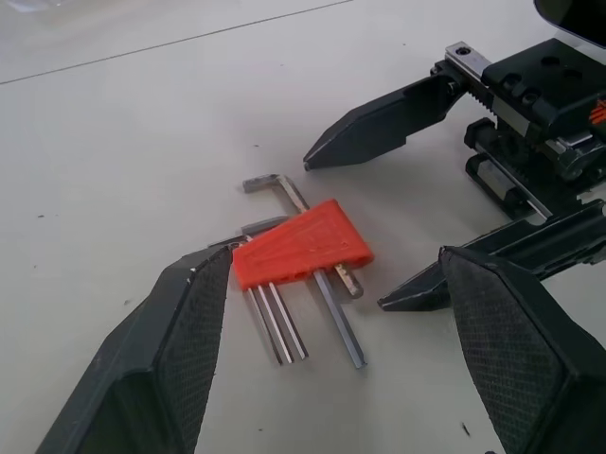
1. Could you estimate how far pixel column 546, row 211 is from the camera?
5.1 inches
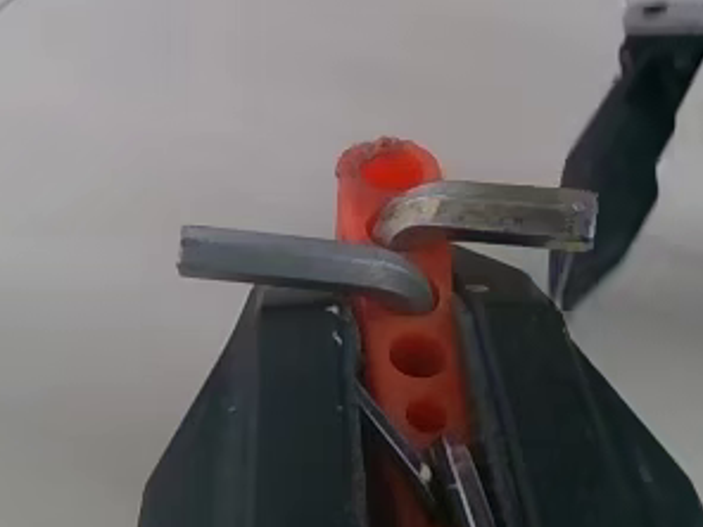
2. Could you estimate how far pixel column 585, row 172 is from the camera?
8.1 inches
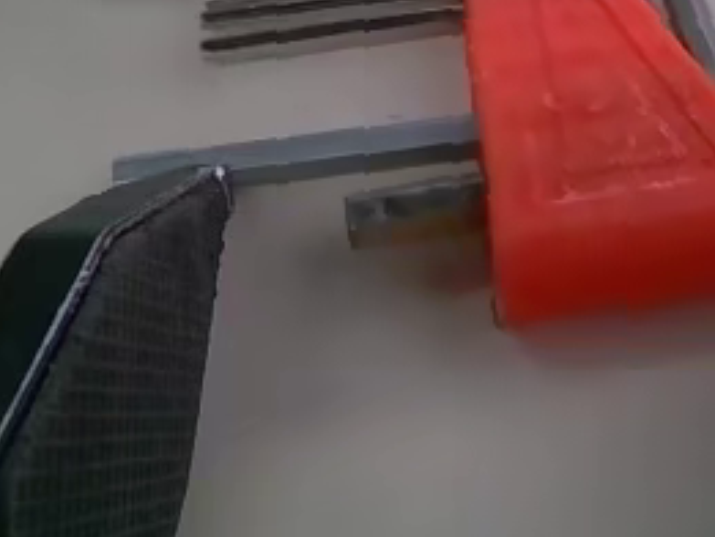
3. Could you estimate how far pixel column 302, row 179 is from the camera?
4.6 inches
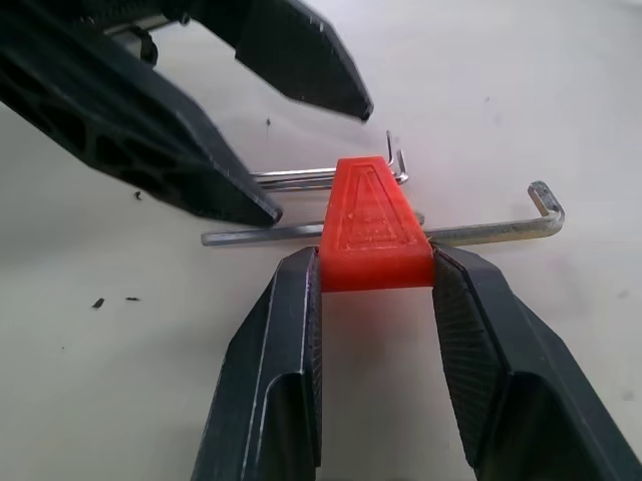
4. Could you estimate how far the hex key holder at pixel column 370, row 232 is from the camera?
3.9 inches
